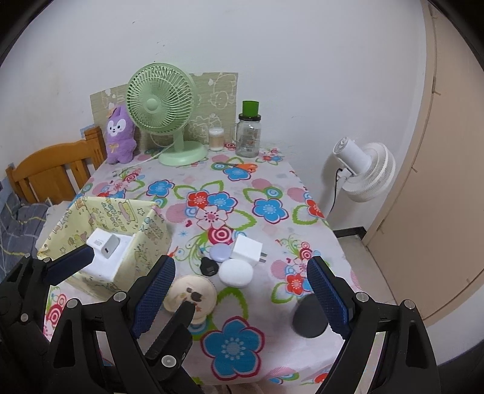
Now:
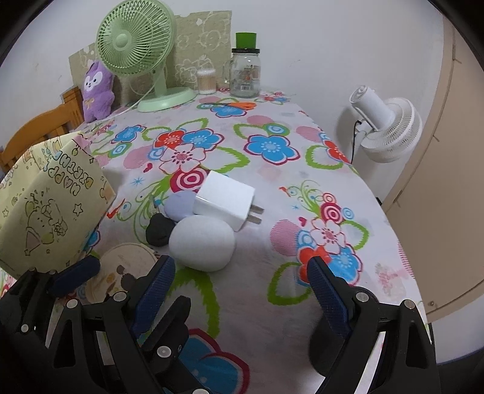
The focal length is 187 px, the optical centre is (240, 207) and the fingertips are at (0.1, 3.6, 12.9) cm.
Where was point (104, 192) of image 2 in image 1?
[167, 240]
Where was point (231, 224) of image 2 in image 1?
[251, 263]
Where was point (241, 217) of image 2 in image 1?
[256, 260]
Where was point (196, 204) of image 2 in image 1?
[232, 253]
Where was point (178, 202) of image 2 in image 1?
[219, 251]
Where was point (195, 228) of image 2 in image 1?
[233, 266]
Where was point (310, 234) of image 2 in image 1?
[292, 267]
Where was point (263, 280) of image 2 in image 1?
[268, 291]
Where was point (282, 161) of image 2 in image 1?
[277, 221]
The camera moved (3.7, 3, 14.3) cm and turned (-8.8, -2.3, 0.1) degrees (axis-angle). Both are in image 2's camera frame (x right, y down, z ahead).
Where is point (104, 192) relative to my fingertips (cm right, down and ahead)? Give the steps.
Same point in image 1: (167, 240)
Lens distortion: too large to triangulate
Estimated depth ≈ 17.1 cm
Right of the camera ≈ -15.4 cm
Down from the camera ≈ -1.7 cm
Offset = (right, down, depth) - fingertips = (-15.4, -1.7, 17.1) - (0.1, 3.6, 12.9) = (-15.5, -5.3, 4.2) cm
Is that point where the fingertips would close? no
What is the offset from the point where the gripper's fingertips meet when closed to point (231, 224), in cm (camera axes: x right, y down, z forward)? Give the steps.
Same point in image 1: (251, 263)
Lens distortion: small
With the camera's turn undone = (251, 263) rotated by (8.8, 2.3, -0.1) degrees = (258, 233)
Parallax in x = 258 - 231 = 27 px
Pixels from centre = 258 - 240 = 18 px
Depth = (focal length · move right - pixels from centre · move ahead) / parallax = (187 · 3.7 - 18 · 14.3) / 27 = (691.9 - 257.4) / 27 = 434.5 / 27 = 16.1 cm
Right of the camera = (x - centre x) · depth / focal length = (231 - 240) · 16.1 / 187 = -0.8 cm
Down from the camera = (y - centre y) · depth / focal length = (224 - 207) · 16.1 / 187 = 1.5 cm
Offset = (right, down, depth) - fingertips = (-0.8, 1.5, 16.1) - (0.1, 3.6, 12.9) = (-0.9, -2.1, 3.2) cm
Is that point where the fingertips would close? no
